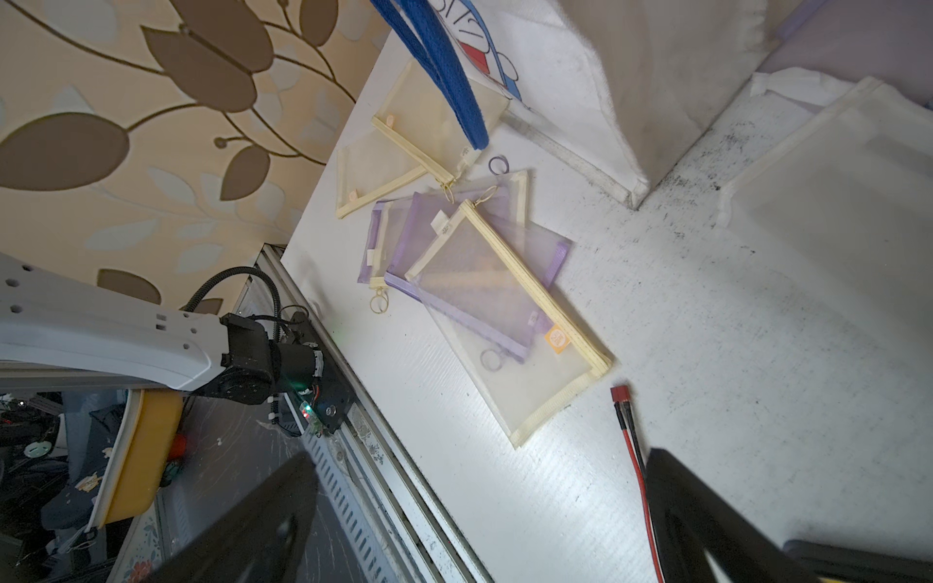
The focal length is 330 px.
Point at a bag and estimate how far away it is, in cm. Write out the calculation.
Position in the image: (471, 274)
Edge pixels: (448, 221), (564, 406)
Apparent size = sqrt((564 - 448)**2 + (406 - 221)**2) = 218 px
Physical size ~ 23.3 cm
Distance = focal length * physical size / apparent size = 330 * 23.3 / 218 = 35.3 cm
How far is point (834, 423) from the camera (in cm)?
20.4
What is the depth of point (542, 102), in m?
0.251
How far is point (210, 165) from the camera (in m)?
0.581
